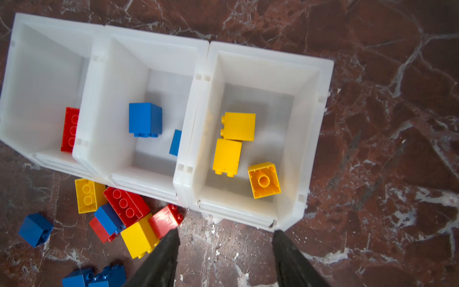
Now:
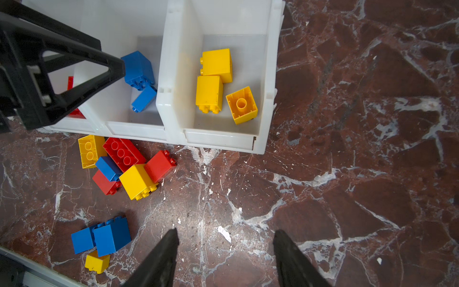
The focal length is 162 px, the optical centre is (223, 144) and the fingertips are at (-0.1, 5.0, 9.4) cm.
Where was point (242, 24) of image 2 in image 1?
[272, 84]
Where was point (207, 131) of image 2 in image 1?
[222, 203]
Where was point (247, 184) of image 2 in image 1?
[257, 251]
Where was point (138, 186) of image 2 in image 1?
[142, 246]
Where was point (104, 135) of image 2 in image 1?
[106, 184]
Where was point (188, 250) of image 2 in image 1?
out of view
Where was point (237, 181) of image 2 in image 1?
[247, 246]
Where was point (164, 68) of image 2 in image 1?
[185, 145]
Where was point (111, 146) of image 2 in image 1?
[112, 193]
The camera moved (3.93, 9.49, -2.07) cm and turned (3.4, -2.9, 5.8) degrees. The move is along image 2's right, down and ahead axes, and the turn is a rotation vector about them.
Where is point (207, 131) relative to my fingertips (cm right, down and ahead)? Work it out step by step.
In image 1: (222, 203)
Lens distortion: small
Without the rotation = (222, 203) rotated by (-3.4, 2.9, -5.8) degrees = (237, 214)
Shift in y = 214 - 131 = 83 px
Pixels from centre = 214 - 144 = 70 px
Depth = (focal length × move down - pixels from centre × move ahead) / shift = (162 × 9.49 - 70 × (-2.07)) / 83 = (1537.38 - (-144.9)) / 83 = 1682.28 / 83 = 20.3 cm
Right of the camera ≈ -2.1 cm
Down from the camera ≈ -1.5 cm
From the fingertips = (right, down, depth) - fingertips = (-2.1, -1.5, 20.3) - (-0.1, 5.0, 9.4) = (-2.0, -6.5, 10.9) cm
Between the fingers? no
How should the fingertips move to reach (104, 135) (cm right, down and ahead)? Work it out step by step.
In image 1: (106, 184)
Lens distortion: small
Without the rotation = (106, 184) rotated by (-3.4, 2.9, -5.8) degrees = (121, 204)
Shift in y = 204 - 135 = 69 px
Pixels from centre = 204 - 144 = 60 px
Depth = (focal length × move down - pixels from centre × move ahead) / shift = (162 × 9.49 - 60 × (-2.07)) / 69 = (1537.38 - (-124.2)) / 69 = 1661.58 / 69 = 24.1 cm
Right of the camera = (x - centre x) × depth / focal length = (104 - 223) × 24.1 / 162 = -17.7 cm
Down from the camera = (y - centre y) × depth / focal length = (135 - 144) × 24.1 / 162 = -1.3 cm
From the fingertips = (right, down, depth) - fingertips = (-17.7, -1.3, 24.1) - (-0.1, 5.0, 9.4) = (-17.6, -6.3, 14.7) cm
Between the fingers? no
